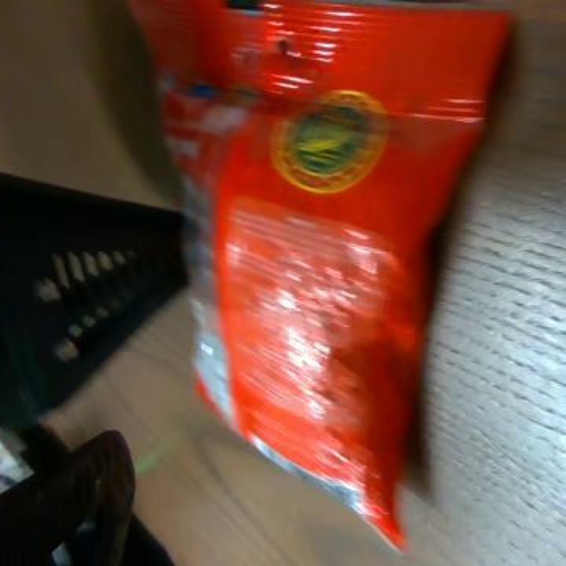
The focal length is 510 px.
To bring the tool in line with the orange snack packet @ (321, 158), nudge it left.
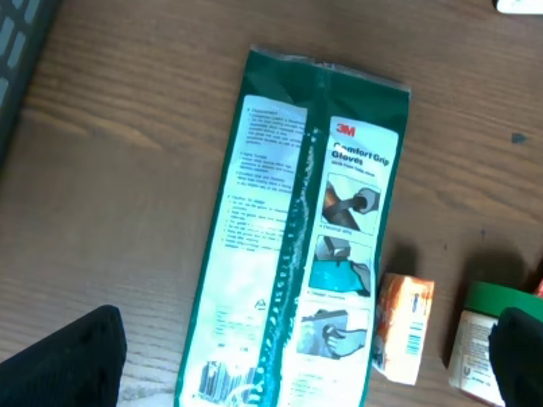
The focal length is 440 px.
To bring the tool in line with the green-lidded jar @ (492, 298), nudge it right.
